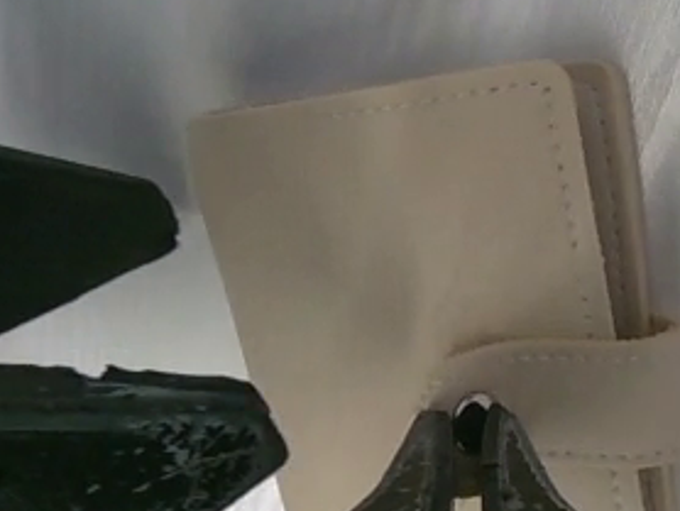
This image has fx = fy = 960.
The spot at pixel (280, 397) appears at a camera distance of 18 centimetres.
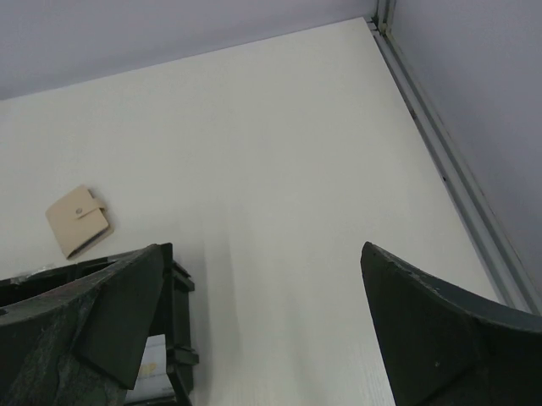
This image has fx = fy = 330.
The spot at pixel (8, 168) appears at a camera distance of 61 centimetres.
